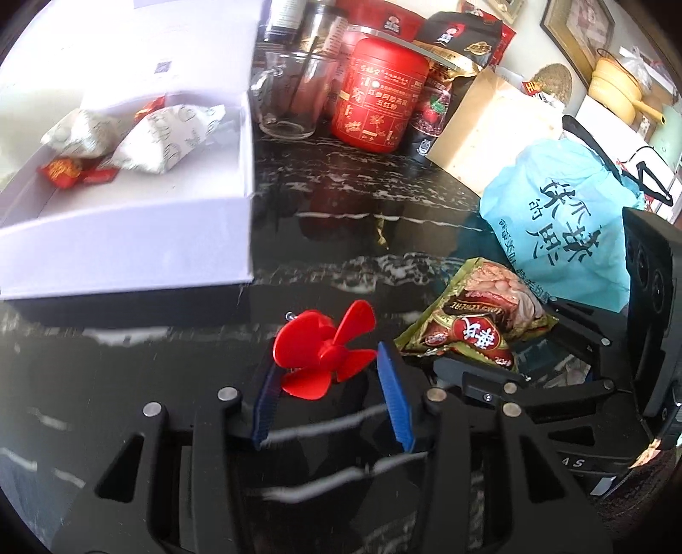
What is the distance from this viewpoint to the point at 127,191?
0.545 ft

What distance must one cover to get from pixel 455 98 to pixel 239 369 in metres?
0.384

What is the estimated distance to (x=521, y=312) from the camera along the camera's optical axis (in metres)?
0.121

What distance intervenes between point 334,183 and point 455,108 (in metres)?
0.213

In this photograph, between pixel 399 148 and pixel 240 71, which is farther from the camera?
pixel 399 148

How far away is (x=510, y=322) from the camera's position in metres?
0.122

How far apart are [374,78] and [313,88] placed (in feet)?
0.240

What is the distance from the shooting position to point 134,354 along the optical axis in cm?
10.2

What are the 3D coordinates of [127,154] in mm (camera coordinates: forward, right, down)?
(159, -180, -104)

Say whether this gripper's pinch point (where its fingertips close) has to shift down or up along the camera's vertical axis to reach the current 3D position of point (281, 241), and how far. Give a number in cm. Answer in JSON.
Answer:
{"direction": "up", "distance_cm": 5.7}

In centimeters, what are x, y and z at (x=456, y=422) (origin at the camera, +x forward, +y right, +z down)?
(6.2, 3.6, 4.4)

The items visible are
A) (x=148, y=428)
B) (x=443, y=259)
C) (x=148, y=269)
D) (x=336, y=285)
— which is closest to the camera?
(x=148, y=428)

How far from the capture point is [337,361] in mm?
107

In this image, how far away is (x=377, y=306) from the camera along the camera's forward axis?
6.46 inches

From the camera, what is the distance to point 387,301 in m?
0.168

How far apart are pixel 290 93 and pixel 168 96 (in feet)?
0.473

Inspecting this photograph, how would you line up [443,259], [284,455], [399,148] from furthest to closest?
[399,148] → [443,259] → [284,455]

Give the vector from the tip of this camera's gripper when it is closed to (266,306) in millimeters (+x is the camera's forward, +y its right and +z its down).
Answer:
(13, -38, -16)

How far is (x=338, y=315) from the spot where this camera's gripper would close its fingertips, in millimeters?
24

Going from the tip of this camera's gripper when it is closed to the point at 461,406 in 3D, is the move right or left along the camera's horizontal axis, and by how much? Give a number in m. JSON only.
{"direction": "right", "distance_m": 0.041}

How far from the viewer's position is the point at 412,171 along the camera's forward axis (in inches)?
12.76

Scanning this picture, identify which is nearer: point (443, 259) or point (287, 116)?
point (443, 259)

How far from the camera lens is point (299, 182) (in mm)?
232

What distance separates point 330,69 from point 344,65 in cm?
8.3

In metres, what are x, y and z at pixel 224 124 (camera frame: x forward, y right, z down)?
(0.253, -0.127, -0.175)

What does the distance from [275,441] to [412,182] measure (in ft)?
0.990

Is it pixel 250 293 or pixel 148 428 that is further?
pixel 250 293
